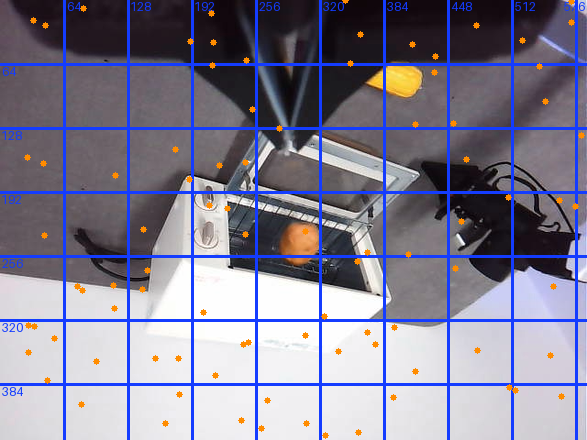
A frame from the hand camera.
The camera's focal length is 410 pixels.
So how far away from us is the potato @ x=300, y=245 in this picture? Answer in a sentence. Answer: The z-distance from the camera to the potato @ x=300, y=245 is 68.2 cm.
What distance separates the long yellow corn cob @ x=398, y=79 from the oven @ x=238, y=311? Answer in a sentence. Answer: The segment joining the long yellow corn cob @ x=398, y=79 and the oven @ x=238, y=311 has a length of 41.9 cm.
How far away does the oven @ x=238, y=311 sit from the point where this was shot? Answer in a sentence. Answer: Relative to the camera, the oven @ x=238, y=311 sits at a depth of 65.9 cm.
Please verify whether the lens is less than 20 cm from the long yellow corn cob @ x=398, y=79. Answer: no
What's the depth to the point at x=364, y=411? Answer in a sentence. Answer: The depth at the point at x=364, y=411 is 98.0 cm.
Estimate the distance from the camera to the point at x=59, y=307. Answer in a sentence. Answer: Relative to the camera, the point at x=59, y=307 sits at a depth of 85.0 cm.
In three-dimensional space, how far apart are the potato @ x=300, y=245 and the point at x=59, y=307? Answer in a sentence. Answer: The real-world distance between the potato @ x=300, y=245 and the point at x=59, y=307 is approximately 53.3 cm.
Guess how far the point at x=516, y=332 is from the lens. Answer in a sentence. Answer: The z-distance from the camera to the point at x=516, y=332 is 138.5 cm.
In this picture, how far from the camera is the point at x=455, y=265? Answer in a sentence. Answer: The point at x=455, y=265 sits 99.9 cm from the camera.
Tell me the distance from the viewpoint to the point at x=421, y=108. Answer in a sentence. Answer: From where the picture was taken, the point at x=421, y=108 is about 65.4 cm away.
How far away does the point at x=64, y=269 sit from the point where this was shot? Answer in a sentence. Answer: From the viewpoint of this photo, the point at x=64, y=269 is 85.5 cm away.
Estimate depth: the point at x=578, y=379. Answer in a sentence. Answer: The z-distance from the camera to the point at x=578, y=379 is 135.2 cm.
